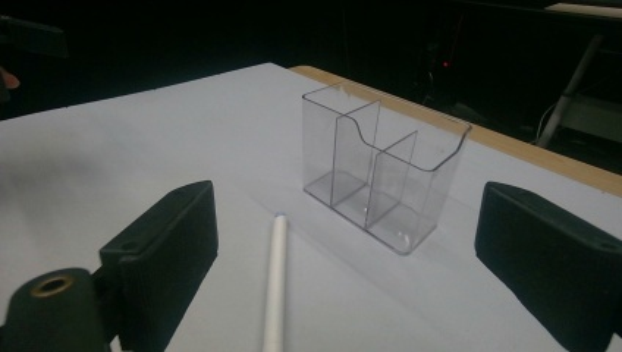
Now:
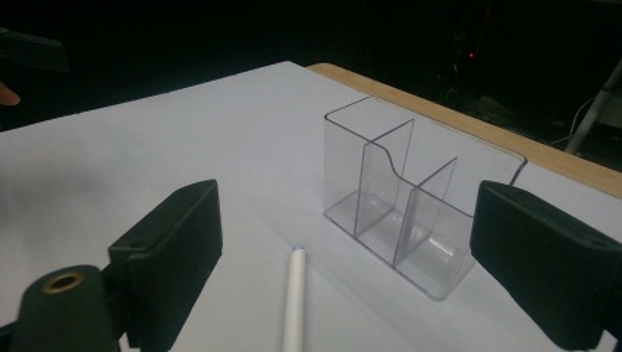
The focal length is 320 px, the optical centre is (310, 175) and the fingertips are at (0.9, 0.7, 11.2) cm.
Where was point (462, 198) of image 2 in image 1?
[425, 161]
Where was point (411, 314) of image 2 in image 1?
[380, 267]
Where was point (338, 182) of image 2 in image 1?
[315, 160]
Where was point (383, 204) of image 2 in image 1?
[356, 180]
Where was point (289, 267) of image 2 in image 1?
[272, 231]
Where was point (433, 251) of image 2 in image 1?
[401, 216]
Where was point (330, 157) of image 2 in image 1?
[308, 134]
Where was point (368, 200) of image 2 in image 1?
[343, 176]
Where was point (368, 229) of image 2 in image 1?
[343, 201]
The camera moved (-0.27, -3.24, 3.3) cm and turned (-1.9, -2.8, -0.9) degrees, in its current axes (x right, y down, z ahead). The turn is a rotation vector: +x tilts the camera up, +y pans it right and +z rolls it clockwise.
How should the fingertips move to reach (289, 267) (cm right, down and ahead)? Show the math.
Match in image 1: (272, 231)
Lens distortion: small
With the camera's turn undone = (272, 231) rotated by (1.9, 2.8, 0.9) degrees = (287, 219)
Parallax in y = 219 - 267 = -48 px
Pixels from centre = 219 - 175 = 44 px
Depth = (focal length · move down - pixels from centre · move ahead) / parallax = (320 · (-3.24) - 44 · 3.3) / (-48) = (-1036.8 - 145.2) / (-48) = -1182 / (-48) = 24.6 cm
Right of the camera = (x - centre x) · depth / focal length = (289 - 310) · 24.6 / 320 = -1.6 cm
Down from the camera = (y - centre y) · depth / focal length = (267 - 175) · 24.6 / 320 = 7.1 cm
From the fingertips = (right, down, depth) - fingertips = (-1.6, 7.1, 24.6) - (0.9, 0.7, 11.2) = (-2.5, 6.4, 13.4) cm
If I closed now, would that point be between the fingertips? no
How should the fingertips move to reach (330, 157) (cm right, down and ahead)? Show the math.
Match in image 1: (308, 134)
Lens distortion: small
With the camera's turn undone = (308, 134) rotated by (1.9, 2.8, 0.9) degrees = (324, 123)
Parallax in y = 123 - 157 = -34 px
Pixels from centre = 123 - 175 = -52 px
Depth = (focal length · move down - pixels from centre · move ahead) / parallax = (320 · (-3.24) - (-52) · 3.3) / (-34) = (-1036.8 - (-171.6)) / (-34) = -865.2 / (-34) = 25.4 cm
Right of the camera = (x - centre x) · depth / focal length = (330 - 310) · 25.4 / 320 = 1.6 cm
Down from the camera = (y - centre y) · depth / focal length = (157 - 175) · 25.4 / 320 = -1.4 cm
From the fingertips = (right, down, depth) - fingertips = (1.6, -1.4, 25.4) - (0.9, 0.7, 11.2) = (0.7, -2.1, 14.2) cm
If I closed now, would that point be between the fingertips? no
